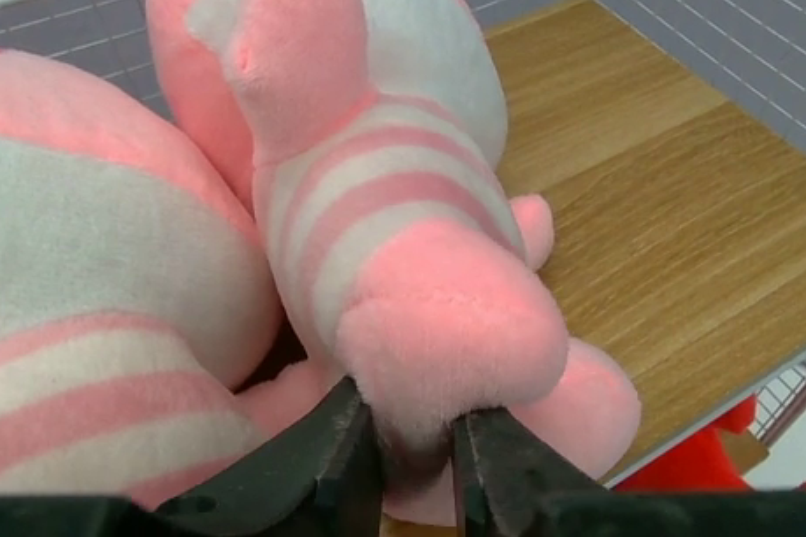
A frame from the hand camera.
After turning this image 90 degrees to the right, is the wooden board near (712, 253) in the bottom or top half? Bottom.
To grab the wooden board near (712, 253), should the gripper move toward the left or right side of the image? Right.
